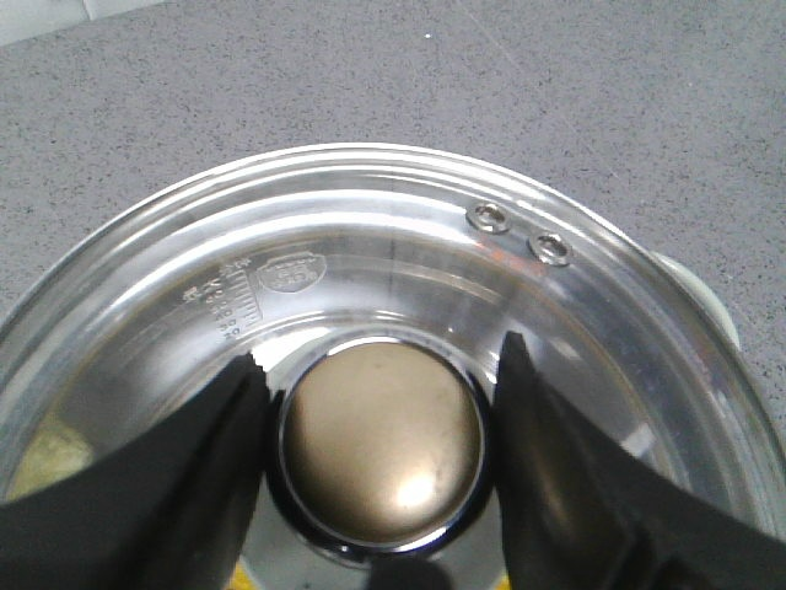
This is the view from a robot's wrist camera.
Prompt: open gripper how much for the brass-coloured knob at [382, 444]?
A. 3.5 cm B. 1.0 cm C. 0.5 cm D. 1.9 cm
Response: A

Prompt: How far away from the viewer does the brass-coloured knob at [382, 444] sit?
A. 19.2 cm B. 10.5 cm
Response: B

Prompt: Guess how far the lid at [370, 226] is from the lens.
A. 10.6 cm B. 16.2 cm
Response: B

